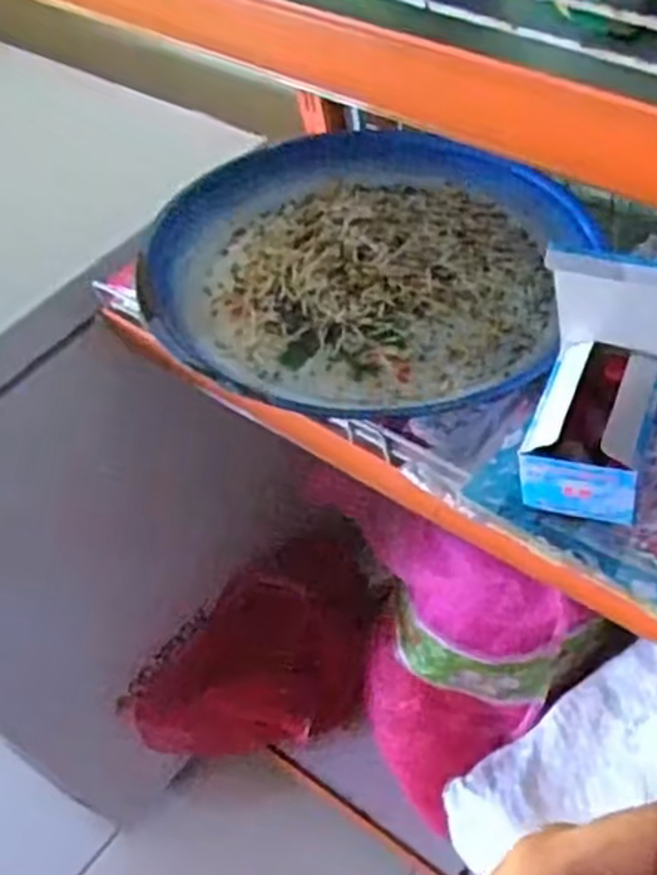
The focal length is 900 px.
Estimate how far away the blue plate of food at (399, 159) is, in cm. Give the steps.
Opposite edges: (140, 249), (605, 249)
Actual span ≈ 40.4 cm
Apparent span = 605 - 140 = 465 px
Depth = focal length · actual span / apparent span = 900 · 40.4 / 465 = 78.2 cm
